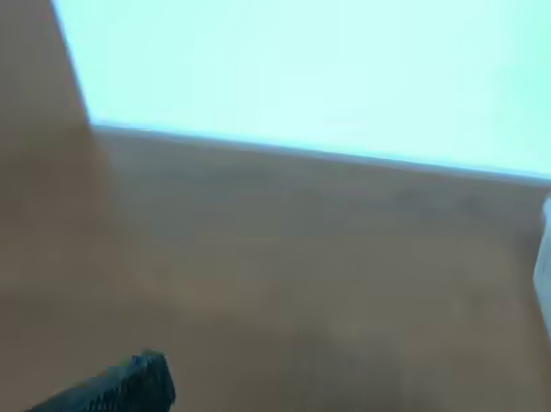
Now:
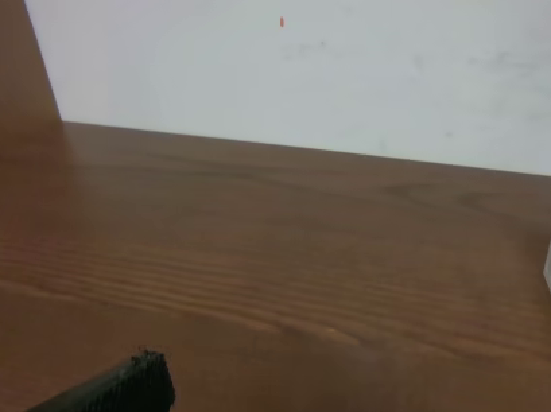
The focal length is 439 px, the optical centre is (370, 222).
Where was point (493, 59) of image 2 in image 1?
[494, 73]
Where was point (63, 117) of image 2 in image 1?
[92, 120]
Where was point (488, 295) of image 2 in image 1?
[481, 297]
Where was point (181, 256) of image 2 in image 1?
[210, 259]
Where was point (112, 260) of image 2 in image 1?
[150, 263]
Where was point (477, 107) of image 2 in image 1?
[479, 116]
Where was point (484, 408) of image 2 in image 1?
[472, 398]
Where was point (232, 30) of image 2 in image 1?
[250, 42]
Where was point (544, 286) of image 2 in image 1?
[532, 289]
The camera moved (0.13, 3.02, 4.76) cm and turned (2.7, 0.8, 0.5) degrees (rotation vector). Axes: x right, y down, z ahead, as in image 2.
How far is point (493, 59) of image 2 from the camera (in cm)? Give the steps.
In image 1: (494, 73)
Lens distortion: small
Corrected for the turn = (494, 73) rotated by (-2.7, -0.8, -0.5) degrees = (484, 95)
Parallax in y = 95 - 59 = 36 px
Pixels from centre = 95 - 222 = -127 px
Depth = (focal length · move down - pixels from centre · move ahead) / parallax = (439 · 3.02 - (-127) · 4.76) / 36 = (1325.78 - (-604.52)) / 36 = 1930.3 / 36 = 53.6 cm
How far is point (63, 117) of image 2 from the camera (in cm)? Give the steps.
In image 1: (92, 120)
Lens distortion: small
Corrected for the turn = (92, 120) rotated by (-2.7, -0.8, -0.5) degrees = (85, 143)
Parallax in y = 143 - 117 = 26 px
Pixels from centre = 143 - 222 = -79 px
Depth = (focal length · move down - pixels from centre · move ahead) / parallax = (439 · 3.02 - (-79) · 4.76) / 26 = (1325.78 - (-376.04)) / 26 = 1701.82 / 26 = 65.5 cm
